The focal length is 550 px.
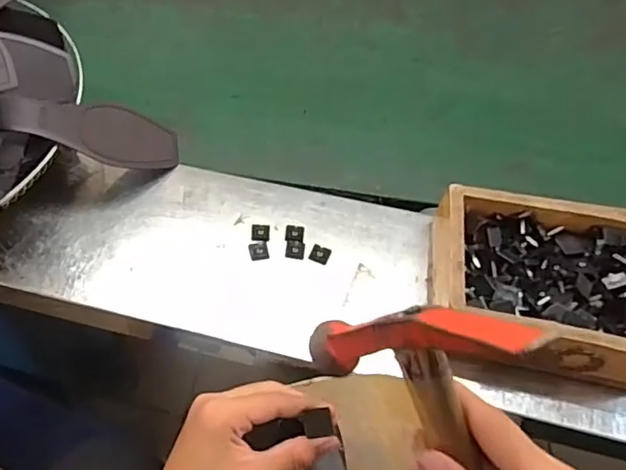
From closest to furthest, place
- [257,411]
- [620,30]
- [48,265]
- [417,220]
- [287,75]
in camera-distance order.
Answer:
[257,411] → [48,265] → [417,220] → [287,75] → [620,30]

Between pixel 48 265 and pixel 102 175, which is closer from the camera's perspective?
pixel 48 265

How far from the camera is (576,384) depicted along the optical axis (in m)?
0.555

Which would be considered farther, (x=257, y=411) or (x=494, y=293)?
(x=494, y=293)

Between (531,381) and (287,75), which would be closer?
(531,381)

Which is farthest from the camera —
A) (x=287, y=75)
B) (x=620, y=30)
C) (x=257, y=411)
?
(x=620, y=30)

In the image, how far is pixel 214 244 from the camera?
1.851 ft

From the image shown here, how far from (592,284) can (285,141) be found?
1.211 ft

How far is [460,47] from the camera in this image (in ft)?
2.772

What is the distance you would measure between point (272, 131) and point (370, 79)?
164mm

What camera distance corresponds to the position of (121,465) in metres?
0.526

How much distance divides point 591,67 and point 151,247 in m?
0.626

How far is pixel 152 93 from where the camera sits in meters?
0.710

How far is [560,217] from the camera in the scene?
59.7 cm

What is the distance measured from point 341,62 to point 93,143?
405 mm

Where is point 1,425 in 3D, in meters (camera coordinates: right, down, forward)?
(-0.579, 0.355, 0.935)

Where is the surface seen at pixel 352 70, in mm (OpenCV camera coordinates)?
(47, -233, 804)

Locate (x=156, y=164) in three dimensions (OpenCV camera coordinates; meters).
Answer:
(-0.182, -0.081, 0.609)

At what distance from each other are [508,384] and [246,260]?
0.279 meters

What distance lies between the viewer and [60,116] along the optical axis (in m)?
0.529

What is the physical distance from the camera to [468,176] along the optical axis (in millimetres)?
697

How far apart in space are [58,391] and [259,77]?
0.703m

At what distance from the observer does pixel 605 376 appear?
524 millimetres
